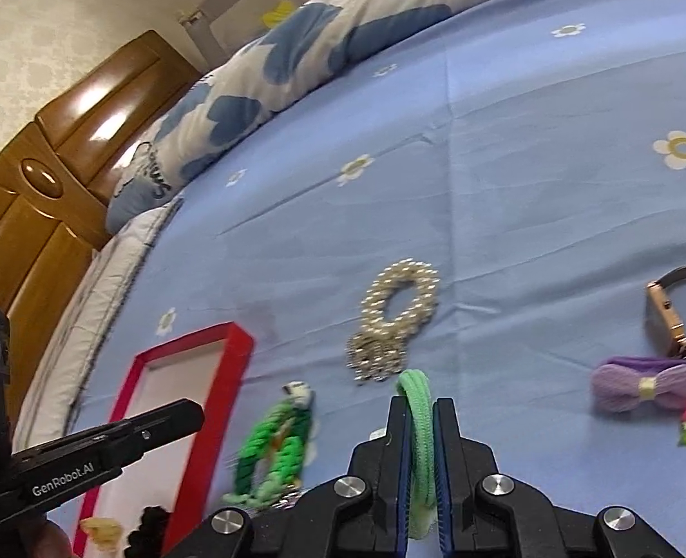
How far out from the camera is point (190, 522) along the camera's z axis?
235mm

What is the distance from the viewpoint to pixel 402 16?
64.2 cm

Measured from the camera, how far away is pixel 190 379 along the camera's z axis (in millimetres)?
377

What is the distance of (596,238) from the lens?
199 millimetres

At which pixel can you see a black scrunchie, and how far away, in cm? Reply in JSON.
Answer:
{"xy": [148, 534], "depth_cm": 24.5}

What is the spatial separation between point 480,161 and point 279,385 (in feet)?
0.80

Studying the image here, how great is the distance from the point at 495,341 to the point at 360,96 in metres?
0.53

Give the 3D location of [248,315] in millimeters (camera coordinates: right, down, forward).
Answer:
(-94, 34, 384)

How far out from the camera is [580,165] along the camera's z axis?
24.1 cm

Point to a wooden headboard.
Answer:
(2, 225)

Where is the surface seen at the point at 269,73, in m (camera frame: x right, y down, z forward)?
(-0.180, -0.454, 0.791)

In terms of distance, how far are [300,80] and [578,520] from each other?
2.918 ft

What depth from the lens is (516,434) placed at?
0.532 feet

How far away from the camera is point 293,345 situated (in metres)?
0.31

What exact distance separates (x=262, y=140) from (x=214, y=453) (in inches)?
25.94

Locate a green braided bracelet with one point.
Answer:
[272, 454]

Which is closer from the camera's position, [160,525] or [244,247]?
[160,525]

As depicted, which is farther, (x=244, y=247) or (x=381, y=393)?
(x=244, y=247)

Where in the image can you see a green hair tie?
(415, 418)

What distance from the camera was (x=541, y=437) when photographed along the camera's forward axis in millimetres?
154

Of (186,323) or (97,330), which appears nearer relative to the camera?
(186,323)

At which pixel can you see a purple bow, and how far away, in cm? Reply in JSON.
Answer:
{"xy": [643, 383], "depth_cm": 12.1}
